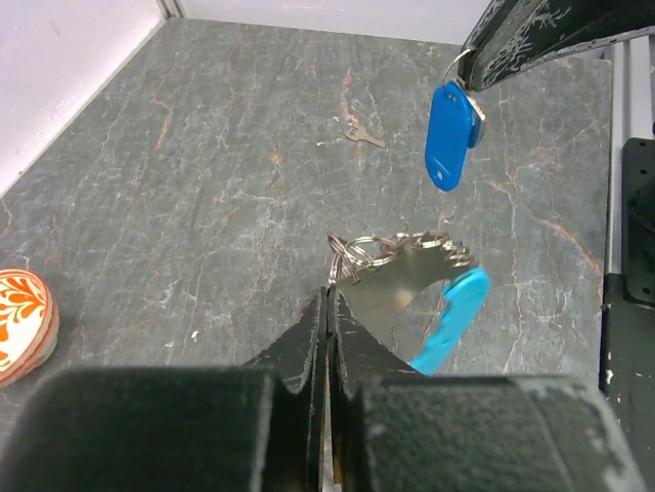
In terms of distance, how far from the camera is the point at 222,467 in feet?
0.095

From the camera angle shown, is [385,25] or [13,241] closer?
[13,241]

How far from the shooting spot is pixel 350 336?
99mm

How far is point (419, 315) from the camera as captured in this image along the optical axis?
37.1 centimetres

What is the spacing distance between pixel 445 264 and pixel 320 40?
0.538 meters

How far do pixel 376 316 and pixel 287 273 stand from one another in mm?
237

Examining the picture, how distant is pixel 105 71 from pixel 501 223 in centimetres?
63.9

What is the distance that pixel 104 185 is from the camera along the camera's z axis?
0.507m

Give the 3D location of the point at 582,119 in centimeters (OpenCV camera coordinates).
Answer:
(29.4, -15.2, 46.9)

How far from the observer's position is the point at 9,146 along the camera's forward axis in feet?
1.775

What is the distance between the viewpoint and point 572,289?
36.6cm

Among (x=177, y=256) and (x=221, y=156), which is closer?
(x=177, y=256)

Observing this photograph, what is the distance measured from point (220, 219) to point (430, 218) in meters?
0.232

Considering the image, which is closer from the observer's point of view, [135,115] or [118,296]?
[118,296]

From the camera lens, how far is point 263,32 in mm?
644

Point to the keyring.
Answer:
(365, 249)

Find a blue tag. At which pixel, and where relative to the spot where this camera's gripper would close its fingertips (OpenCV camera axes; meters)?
(450, 123), offset (0.046, -0.066, 0.003)

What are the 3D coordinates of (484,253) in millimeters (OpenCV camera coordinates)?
(149, 6, 396)

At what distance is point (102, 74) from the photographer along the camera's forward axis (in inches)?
24.97
